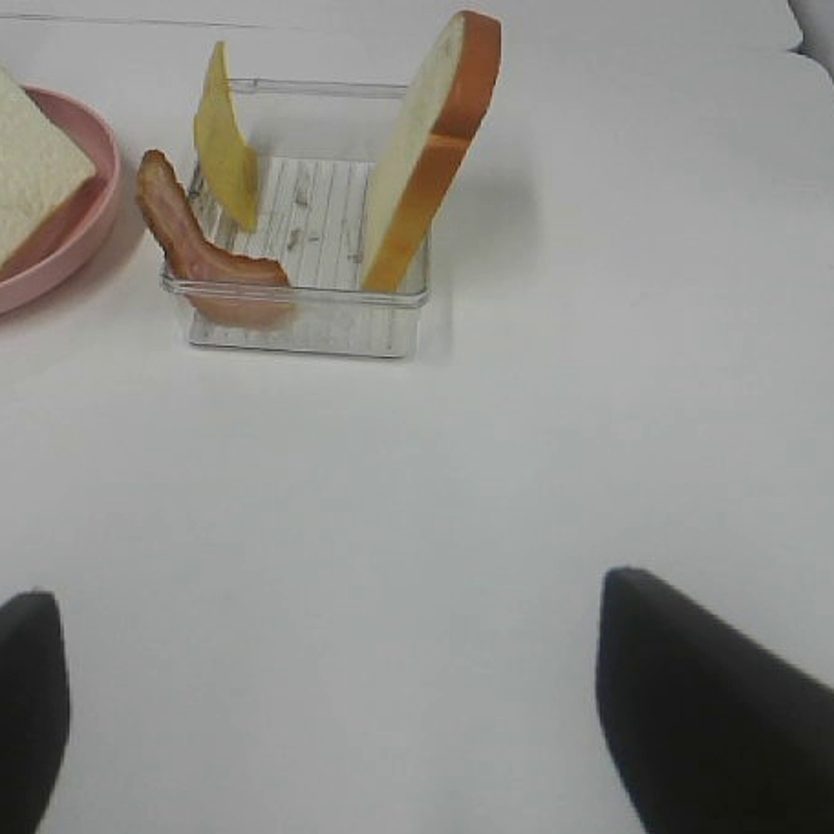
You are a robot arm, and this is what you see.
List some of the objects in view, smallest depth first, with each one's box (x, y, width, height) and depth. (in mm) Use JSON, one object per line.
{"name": "brown bacon strip", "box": [135, 150, 159, 179], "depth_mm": 443}
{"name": "yellow cheese slice", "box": [194, 42, 64, 188], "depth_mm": 534}

